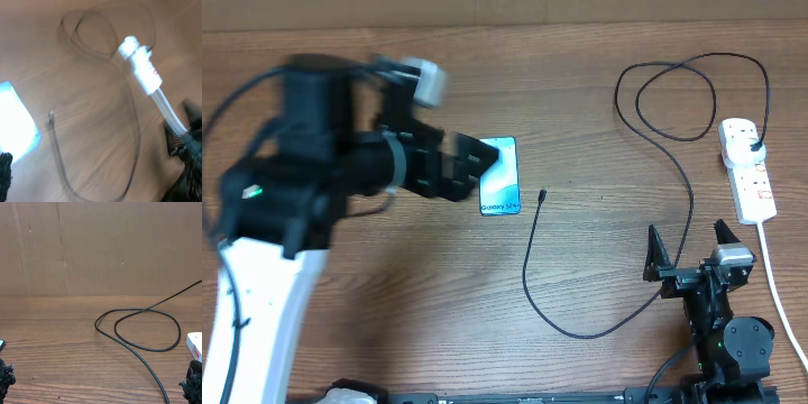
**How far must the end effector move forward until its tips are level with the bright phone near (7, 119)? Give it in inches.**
10.5

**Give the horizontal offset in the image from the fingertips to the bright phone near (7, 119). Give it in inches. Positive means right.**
-8.1

